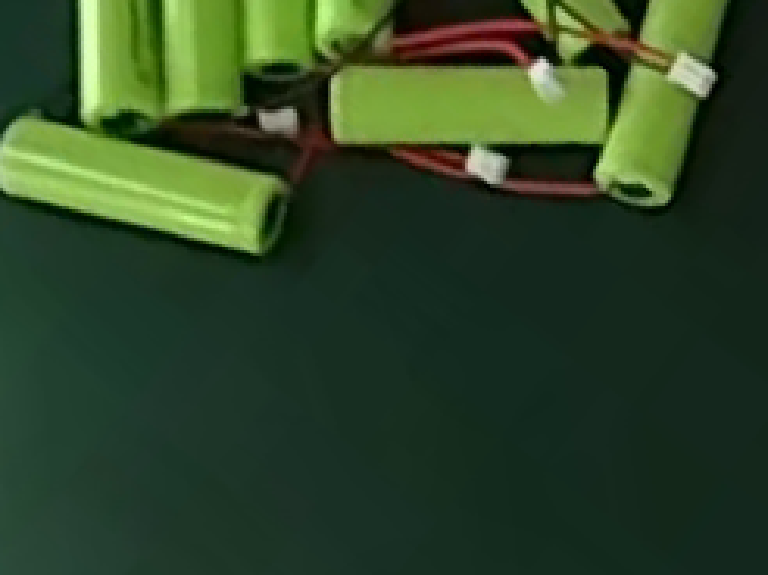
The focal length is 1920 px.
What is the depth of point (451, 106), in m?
0.341
